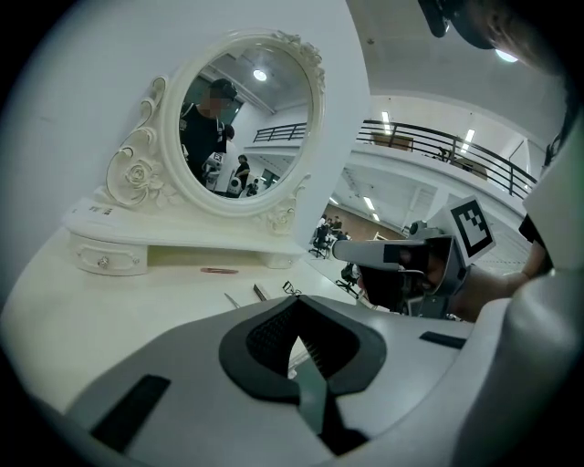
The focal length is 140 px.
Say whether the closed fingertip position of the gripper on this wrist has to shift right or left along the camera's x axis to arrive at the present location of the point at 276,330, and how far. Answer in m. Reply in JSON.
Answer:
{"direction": "left", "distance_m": 0.019}

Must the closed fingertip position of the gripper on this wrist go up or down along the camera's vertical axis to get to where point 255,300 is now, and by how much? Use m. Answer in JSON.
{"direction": "down", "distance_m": 0.125}

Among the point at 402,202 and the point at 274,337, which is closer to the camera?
the point at 274,337

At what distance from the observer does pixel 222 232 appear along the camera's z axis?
1.358 feet

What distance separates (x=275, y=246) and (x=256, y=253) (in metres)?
0.11

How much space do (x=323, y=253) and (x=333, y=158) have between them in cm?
365.4

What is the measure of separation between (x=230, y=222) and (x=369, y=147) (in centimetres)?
308.1

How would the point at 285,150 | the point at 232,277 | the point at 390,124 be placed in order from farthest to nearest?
the point at 285,150 > the point at 390,124 > the point at 232,277

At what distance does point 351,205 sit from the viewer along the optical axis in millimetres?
4472

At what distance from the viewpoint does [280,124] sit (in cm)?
435.9

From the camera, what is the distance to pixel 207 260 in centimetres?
38.4

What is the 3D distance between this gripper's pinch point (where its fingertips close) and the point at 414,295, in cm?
13.2

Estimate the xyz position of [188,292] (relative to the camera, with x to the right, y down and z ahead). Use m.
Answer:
(-0.232, 0.133, 0.247)

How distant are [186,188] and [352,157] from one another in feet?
10.46

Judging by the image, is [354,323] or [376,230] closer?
[354,323]

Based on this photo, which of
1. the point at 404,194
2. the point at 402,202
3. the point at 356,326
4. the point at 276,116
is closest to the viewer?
the point at 356,326

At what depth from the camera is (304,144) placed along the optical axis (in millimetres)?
545

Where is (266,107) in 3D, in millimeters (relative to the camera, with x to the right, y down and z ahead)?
(-1056, -4927, 4290)

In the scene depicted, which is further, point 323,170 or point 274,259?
point 323,170

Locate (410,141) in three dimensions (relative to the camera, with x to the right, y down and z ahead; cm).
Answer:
(240.1, -186.7, 203.9)

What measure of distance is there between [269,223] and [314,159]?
1.139 ft

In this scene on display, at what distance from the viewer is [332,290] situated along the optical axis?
0.57 meters

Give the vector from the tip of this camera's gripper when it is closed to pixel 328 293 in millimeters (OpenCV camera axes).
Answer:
(137, 199, 422)

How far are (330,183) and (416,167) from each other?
7.748 ft

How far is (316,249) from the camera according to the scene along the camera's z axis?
165.17 inches

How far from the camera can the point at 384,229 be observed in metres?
4.44

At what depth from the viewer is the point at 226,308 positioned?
0.866ft
